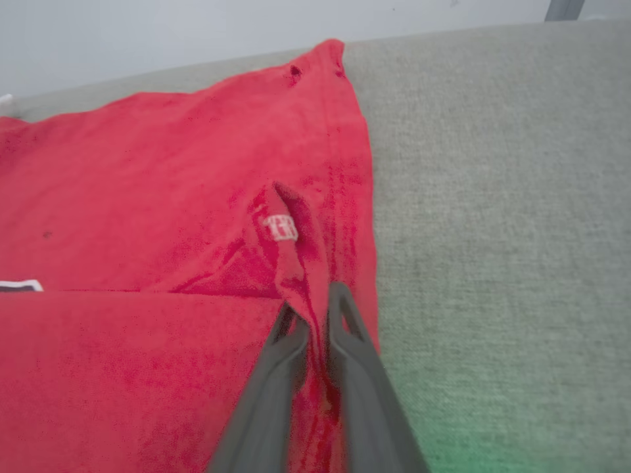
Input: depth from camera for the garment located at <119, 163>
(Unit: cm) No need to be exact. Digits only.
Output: 17
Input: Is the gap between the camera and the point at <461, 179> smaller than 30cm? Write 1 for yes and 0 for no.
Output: 1
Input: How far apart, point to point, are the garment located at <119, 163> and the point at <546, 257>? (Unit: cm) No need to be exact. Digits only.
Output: 21
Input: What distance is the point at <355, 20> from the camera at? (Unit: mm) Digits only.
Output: 378
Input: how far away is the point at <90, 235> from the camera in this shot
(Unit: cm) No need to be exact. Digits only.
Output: 15
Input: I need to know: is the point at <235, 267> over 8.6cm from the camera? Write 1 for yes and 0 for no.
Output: 1
